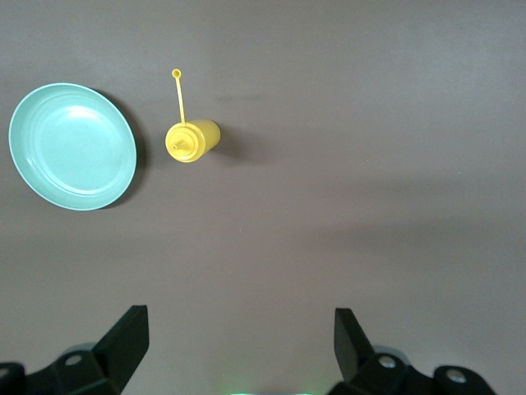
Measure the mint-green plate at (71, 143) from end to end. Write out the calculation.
Physical span ≈ 19.9 cm
Endpoints: (24, 98), (120, 194)
Span in the image = √((120 - 24)² + (194 - 98)²) = 136 px
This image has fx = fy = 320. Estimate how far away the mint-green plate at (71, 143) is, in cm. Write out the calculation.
Depth = focal length · physical span / span in the image = 320 · 19.9 / 136 = 46.8 cm
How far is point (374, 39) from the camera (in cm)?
47.2
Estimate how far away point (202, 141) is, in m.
0.38
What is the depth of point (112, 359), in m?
0.12
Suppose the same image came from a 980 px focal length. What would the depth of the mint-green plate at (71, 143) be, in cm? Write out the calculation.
Depth = focal length · physical span / span in the image = 980 · 19.9 / 136 = 143.4 cm
